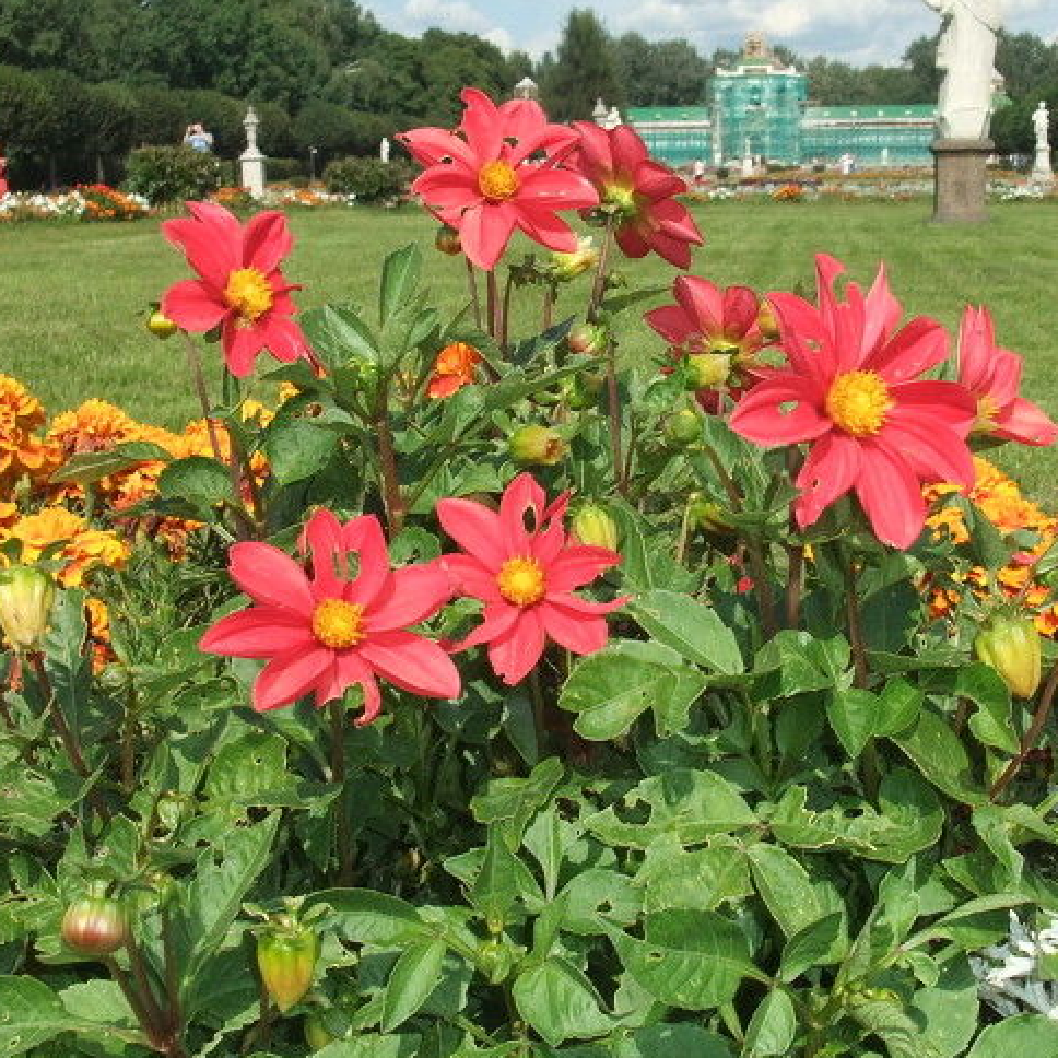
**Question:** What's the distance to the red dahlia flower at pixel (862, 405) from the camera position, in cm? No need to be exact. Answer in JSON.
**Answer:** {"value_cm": 57}

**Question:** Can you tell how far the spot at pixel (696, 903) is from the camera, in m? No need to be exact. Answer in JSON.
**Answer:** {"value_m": 0.59}

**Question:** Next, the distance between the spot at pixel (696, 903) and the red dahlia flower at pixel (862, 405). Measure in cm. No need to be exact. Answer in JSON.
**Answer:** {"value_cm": 17}

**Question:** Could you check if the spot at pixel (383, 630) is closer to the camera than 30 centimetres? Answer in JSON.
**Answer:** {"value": false}

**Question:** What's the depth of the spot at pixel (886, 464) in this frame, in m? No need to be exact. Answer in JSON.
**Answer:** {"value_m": 0.57}

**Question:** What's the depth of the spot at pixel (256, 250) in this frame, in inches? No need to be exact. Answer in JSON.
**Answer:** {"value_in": 26}

